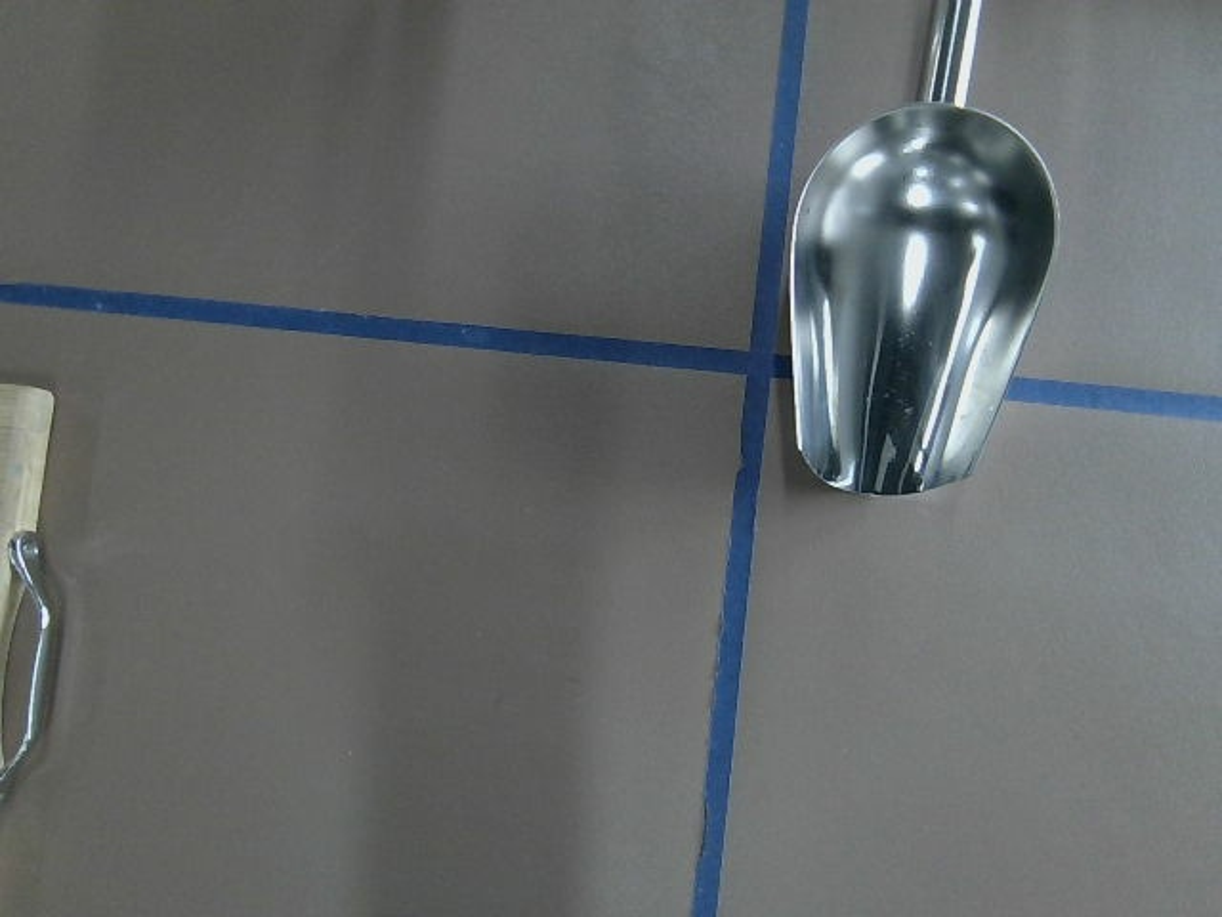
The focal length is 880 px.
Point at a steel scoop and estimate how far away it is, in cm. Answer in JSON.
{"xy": [921, 316], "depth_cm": 34.0}
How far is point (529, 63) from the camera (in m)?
0.387
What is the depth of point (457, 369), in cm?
37.9
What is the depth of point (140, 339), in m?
0.386
